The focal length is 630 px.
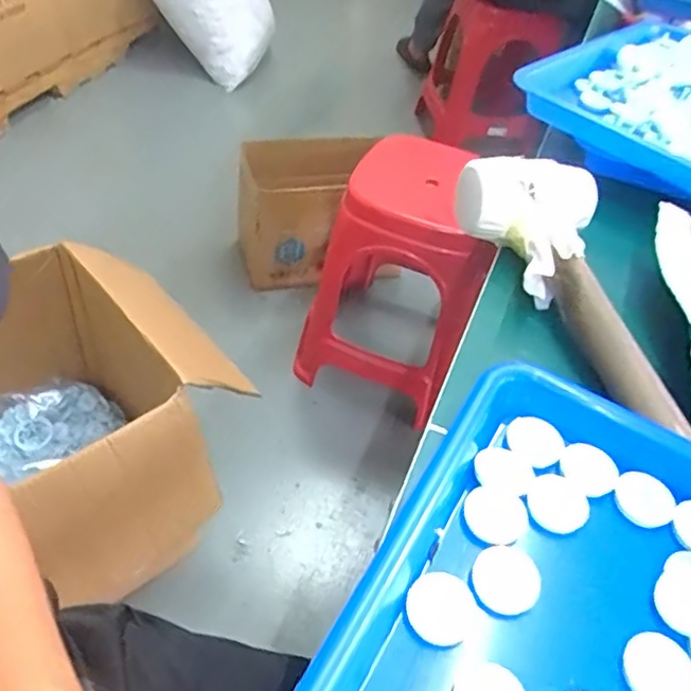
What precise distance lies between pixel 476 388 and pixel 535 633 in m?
0.129

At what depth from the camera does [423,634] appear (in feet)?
0.949

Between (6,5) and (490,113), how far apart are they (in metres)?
1.491

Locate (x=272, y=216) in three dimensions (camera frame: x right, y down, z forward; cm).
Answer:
(-16.3, -28.8, 141.8)

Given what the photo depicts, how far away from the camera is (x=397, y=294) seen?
5.335 feet

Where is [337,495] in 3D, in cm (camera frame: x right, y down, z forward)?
(-1.5, 27.9, 117.6)

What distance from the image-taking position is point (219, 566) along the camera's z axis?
1.053 metres

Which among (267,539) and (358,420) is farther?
(358,420)

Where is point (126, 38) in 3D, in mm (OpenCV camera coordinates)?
(-731, -1024, 2114)

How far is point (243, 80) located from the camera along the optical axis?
7.423 ft

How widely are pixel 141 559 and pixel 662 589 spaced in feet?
1.897

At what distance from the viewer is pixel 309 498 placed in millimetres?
1158

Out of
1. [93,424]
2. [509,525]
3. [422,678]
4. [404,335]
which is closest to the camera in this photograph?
[422,678]

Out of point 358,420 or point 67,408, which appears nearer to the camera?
point 67,408

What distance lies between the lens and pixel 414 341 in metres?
1.433

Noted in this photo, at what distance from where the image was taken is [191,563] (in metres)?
1.049

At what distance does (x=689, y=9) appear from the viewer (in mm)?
887

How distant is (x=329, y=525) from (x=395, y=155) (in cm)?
68.7

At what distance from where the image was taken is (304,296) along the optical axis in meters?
1.531

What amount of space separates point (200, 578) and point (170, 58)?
200.3 centimetres

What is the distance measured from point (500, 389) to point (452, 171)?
80.8 centimetres

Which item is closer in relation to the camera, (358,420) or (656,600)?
(656,600)

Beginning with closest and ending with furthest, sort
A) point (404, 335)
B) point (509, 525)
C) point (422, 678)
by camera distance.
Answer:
point (422, 678)
point (509, 525)
point (404, 335)
